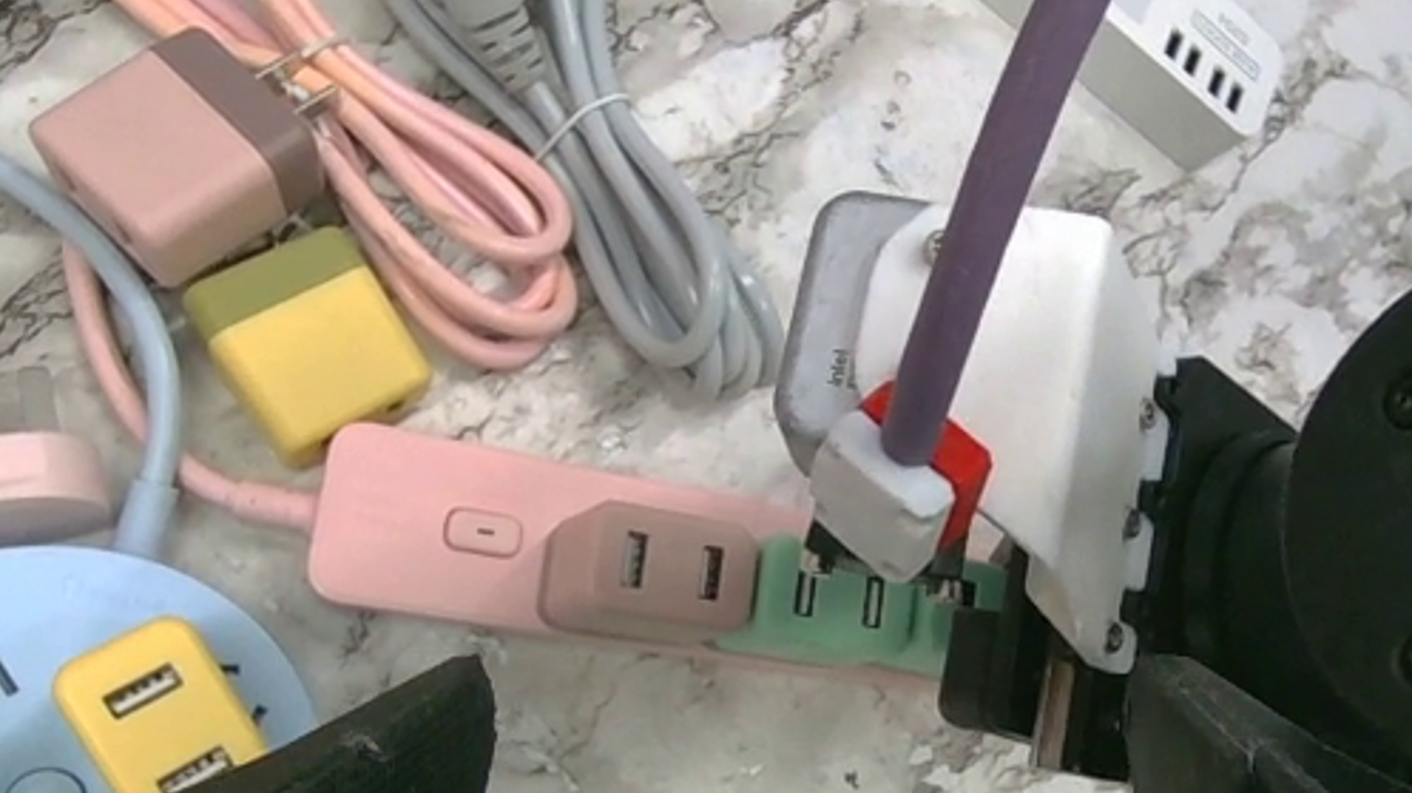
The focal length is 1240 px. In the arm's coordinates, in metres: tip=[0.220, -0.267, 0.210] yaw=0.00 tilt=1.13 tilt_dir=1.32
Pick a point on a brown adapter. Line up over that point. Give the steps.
Brown adapter: pixel (177, 146)
Where the gripper would land: (484, 728)
Error right in the image ≈ -0.082 m
Error up in the image ≈ 0.125 m
Image right, in the arm's axes = (cos(yaw), sin(yaw)) = (cos(0.00), sin(0.00)) = (1.000, 0.000)
Image up, in the arm's axes = (-sin(yaw), cos(yaw)) = (0.000, 1.000)
Move = error right · image right + error up · image up = -0.082 · (1.000, 0.000) + 0.125 · (0.000, 1.000) = (-0.082, 0.125) m
Goal = tip + move = (0.220, -0.267) + (-0.082, 0.125) = (0.138, -0.142) m
Length of the move = √((-0.082)² + 0.125²) = 0.149 m
Lined up before the move (within 0.02 m)? 0.149 ≥ 0.02, so no
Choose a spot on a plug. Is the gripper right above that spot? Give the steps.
Plug: pixel (294, 314)
Where the gripper would land: (484, 728)
Error right in the image ≈ -0.055 m
Error up in the image ≈ 0.095 m
Image right, in the arm's axes = (cos(yaw), sin(yaw)) = (cos(0.00), sin(0.00)) = (1.000, 0.000)
Image up, in the arm's axes = (-sin(yaw), cos(yaw)) = (0.000, 1.000)
Move = error right · image right + error up · image up = -0.055 · (1.000, 0.000) + 0.095 · (0.000, 1.000) = (-0.055, 0.095) m
Goal = tip + move = (0.220, -0.267) + (-0.055, 0.095) = (0.165, -0.172) m
Length of the move = √((-0.055)² + 0.095²) = 0.110 m
Lined up (within 0.02 m)? 0.110 ≥ 0.02, so no
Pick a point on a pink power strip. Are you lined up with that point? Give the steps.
Pink power strip: pixel (444, 513)
Where the gripper would land: (484, 728)
Error right in the image ≈ -0.018 m
Error up in the image ≈ 0.051 m
Image right, in the arm's axes = (cos(yaw), sin(yaw)) = (cos(0.00), sin(0.00)) = (1.000, 0.000)
Image up, in the arm's axes = (-sin(yaw), cos(yaw)) = (0.000, 1.000)
Move = error right · image right + error up · image up = -0.018 · (1.000, 0.000) + 0.051 · (0.000, 1.000) = (-0.018, 0.051) m
Goal = tip + move = (0.220, -0.267) + (-0.018, 0.051) = (0.202, -0.216) m
Length of the move = √((-0.018)² + 0.051²) = 0.054 m
Lined up (within 0.02 m)? 0.054 ≥ 0.02, so no
